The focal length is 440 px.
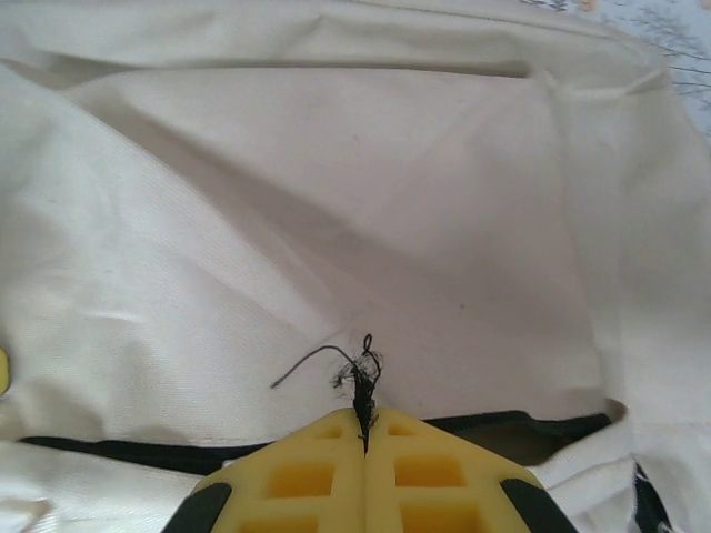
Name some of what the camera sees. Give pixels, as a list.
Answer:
- black cord (363, 383)

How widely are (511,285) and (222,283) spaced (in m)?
0.135

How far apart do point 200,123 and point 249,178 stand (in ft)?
0.105

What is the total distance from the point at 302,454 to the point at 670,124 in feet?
0.930

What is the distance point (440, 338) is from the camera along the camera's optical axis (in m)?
0.196

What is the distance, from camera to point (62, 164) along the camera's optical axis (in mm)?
167

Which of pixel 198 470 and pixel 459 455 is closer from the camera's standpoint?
pixel 459 455

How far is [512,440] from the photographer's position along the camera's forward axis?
17.4cm

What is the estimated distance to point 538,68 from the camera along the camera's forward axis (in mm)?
240

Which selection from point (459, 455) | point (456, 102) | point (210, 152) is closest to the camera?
point (459, 455)

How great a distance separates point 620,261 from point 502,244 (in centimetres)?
7.9

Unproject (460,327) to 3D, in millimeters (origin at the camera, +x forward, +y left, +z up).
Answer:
(202, -47, -28)

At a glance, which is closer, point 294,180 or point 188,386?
point 188,386

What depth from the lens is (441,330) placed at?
0.650 feet

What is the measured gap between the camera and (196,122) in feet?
0.623

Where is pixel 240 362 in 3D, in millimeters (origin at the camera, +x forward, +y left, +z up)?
(163, 44, -36)

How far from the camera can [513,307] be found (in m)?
0.210

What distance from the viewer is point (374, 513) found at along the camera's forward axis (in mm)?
56
